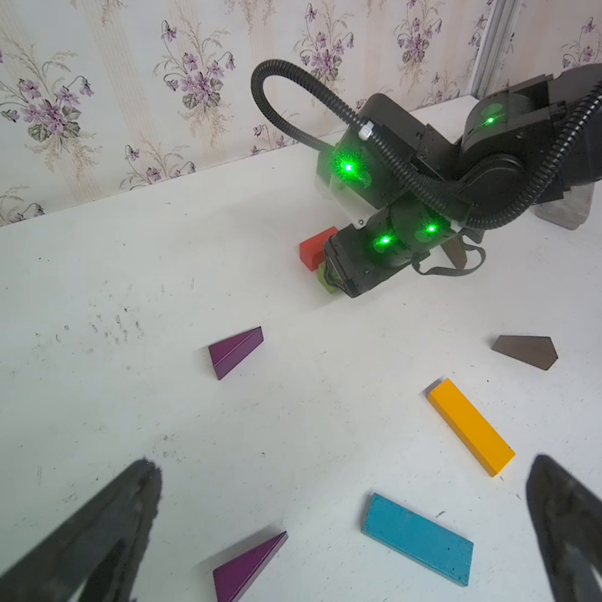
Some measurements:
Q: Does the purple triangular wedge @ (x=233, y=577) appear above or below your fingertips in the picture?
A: below
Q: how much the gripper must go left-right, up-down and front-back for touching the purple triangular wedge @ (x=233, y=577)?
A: left: 0.082 meters, down: 0.233 meters, forward: 0.087 meters
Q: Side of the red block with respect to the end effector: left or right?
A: left
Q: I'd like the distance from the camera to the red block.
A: approx. 0.495 meters
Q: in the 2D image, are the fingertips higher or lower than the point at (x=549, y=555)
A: higher
